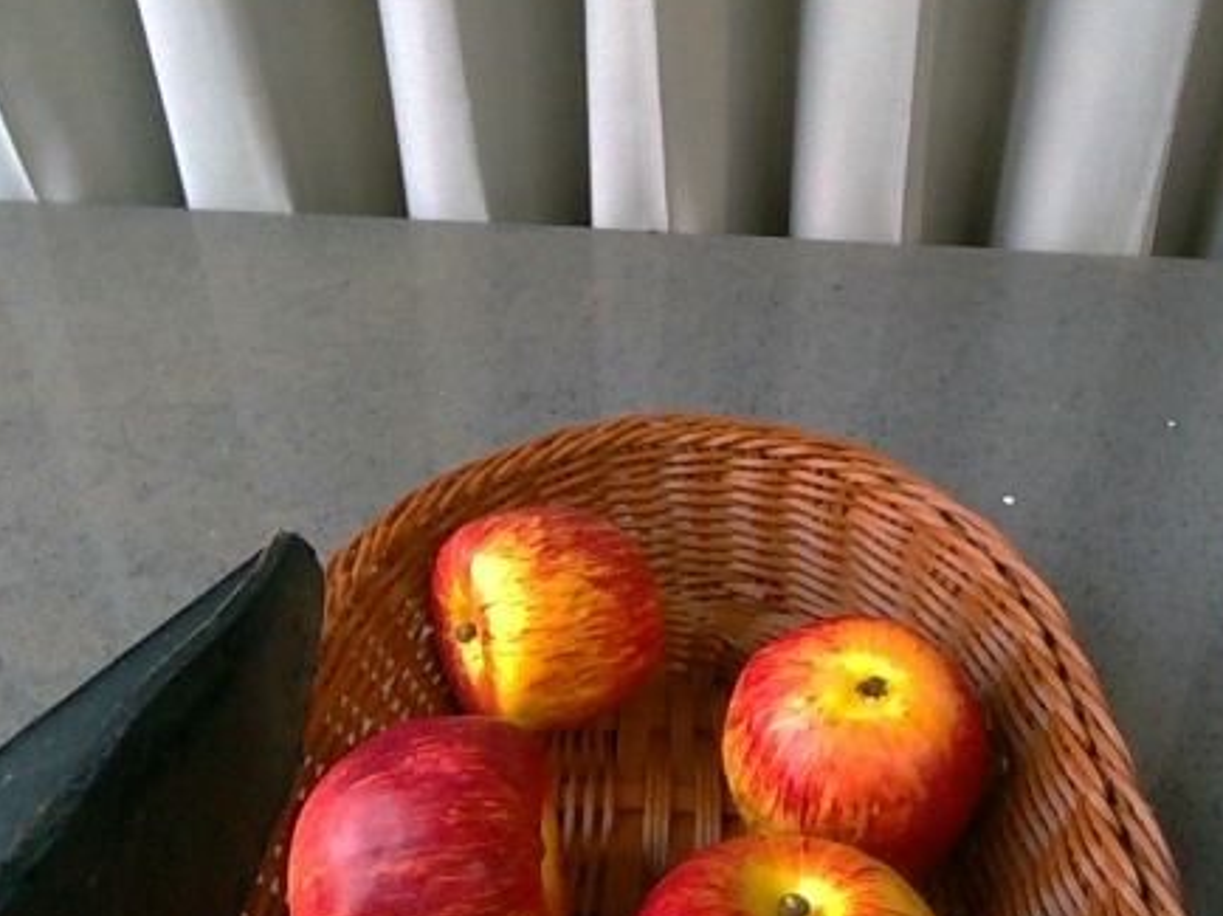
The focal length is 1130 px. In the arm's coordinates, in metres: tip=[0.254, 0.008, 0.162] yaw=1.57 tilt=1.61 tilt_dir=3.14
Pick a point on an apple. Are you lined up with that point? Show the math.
Apple: at (424, 894)
Going straight down, the gripper lands: below the picture
Gap right in the picture ≈ -0.056 m
Gap up in the picture ≈ 0.074 m
Picture right, in the arm's axes = (cos(yaw), sin(yaw)) = (cos(1.57), sin(1.57)) = (0.001, 1.000)
Picture up, in the arm's axes = (-sin(yaw), cos(yaw)) = (-1.000, 0.001)
Move = gap right × picture right + gap up × picture up = -0.056 × (0.001, 1.000) + 0.074 × (-1.000, 0.001) = (-0.074, -0.056) m
New position = tip + move = (0.254, 0.008) + (-0.074, -0.056) = (0.180, -0.048) m
Length of the move = √((-0.074)² + (-0.056)²) = 0.093 m
Lined up (within 0.02 m)? 0.093 ≥ 0.02, so no
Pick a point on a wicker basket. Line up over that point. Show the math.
Wicker basket: at (773, 528)
Going straight down, the gripper lands: below the picture
Gap right in the picture ≈ 0.035 m
Gap up in the picture ≈ 0.240 m
Picture right, in the arm's axes = (cos(yaw), sin(yaw)) = (cos(1.57), sin(1.57)) = (0.001, 1.000)
Picture up, in the arm's axes = (-sin(yaw), cos(yaw)) = (-1.000, 0.001)
Move = gap right × picture right + gap up × picture up = 0.035 × (0.001, 1.000) + 0.240 × (-1.000, 0.001) = (-0.240, 0.035) m
New position = tip + move = (0.254, 0.008) + (-0.240, 0.035) = (0.014, 0.043) m
Length of the move = √((-0.240)² + 0.035²) = 0.243 m
Lined up before the move (within 0.02 m)? 0.243 ≥ 0.02, so no
